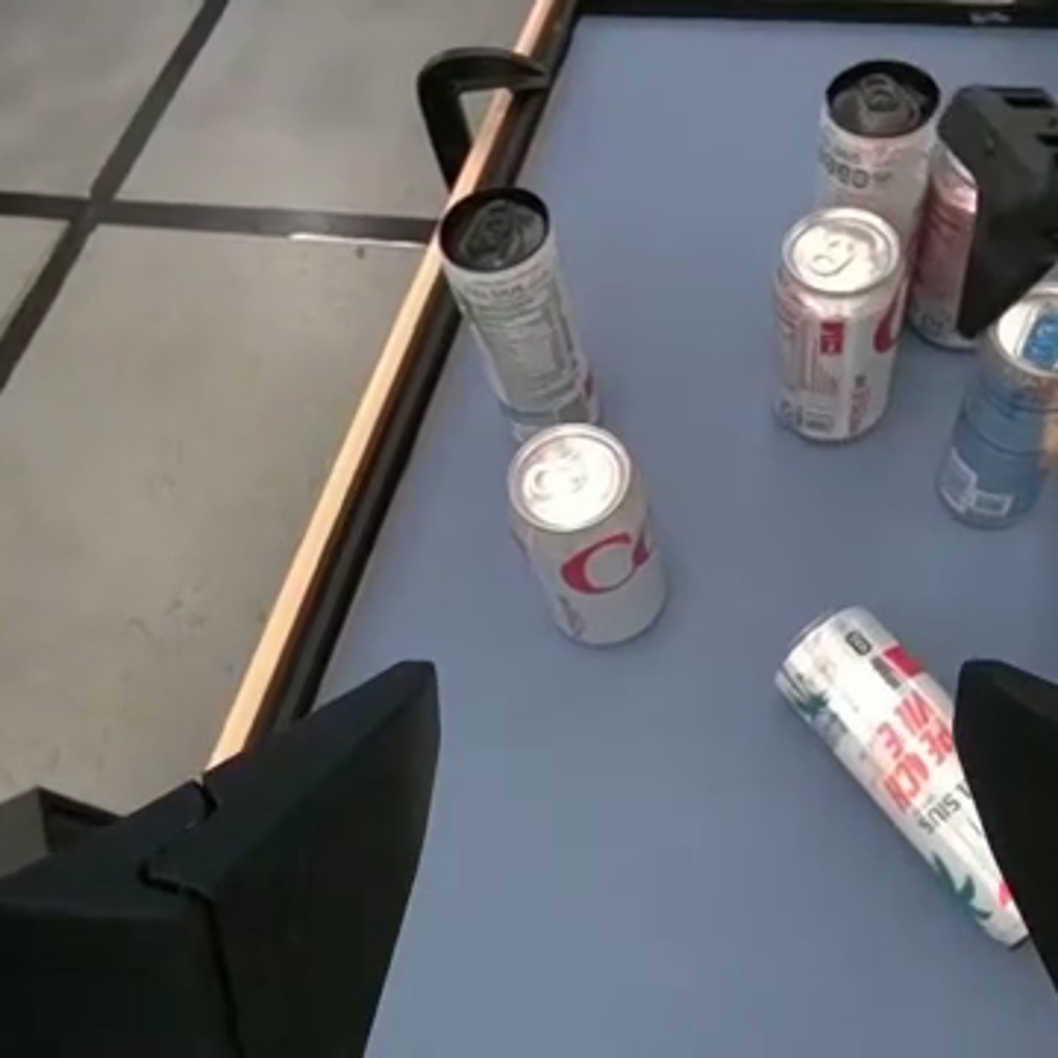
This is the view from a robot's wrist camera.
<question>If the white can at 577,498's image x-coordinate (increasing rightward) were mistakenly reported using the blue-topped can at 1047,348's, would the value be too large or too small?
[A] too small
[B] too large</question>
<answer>B</answer>
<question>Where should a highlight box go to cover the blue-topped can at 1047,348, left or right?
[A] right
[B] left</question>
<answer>A</answer>
